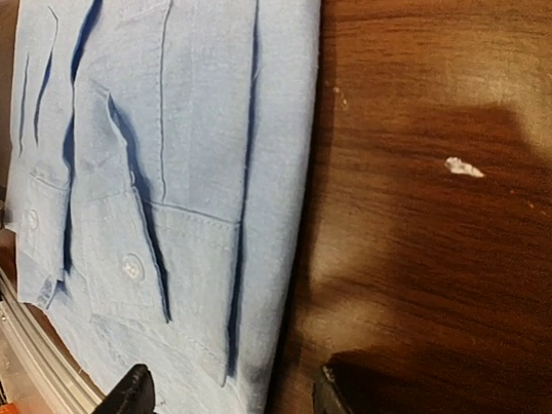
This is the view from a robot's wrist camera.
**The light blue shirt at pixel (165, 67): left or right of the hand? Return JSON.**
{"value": "left"}

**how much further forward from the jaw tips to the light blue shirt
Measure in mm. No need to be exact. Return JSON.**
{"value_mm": 55}

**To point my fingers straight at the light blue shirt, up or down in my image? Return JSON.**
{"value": "up"}

